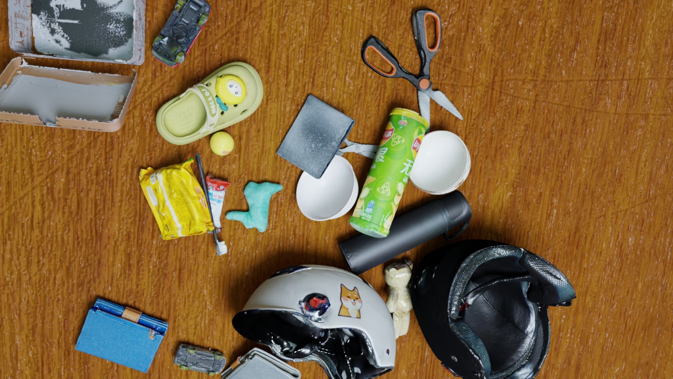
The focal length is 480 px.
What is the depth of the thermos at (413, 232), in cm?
88.3
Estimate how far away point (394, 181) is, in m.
0.797
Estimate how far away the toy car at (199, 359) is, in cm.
87.9
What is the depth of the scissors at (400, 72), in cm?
85.9
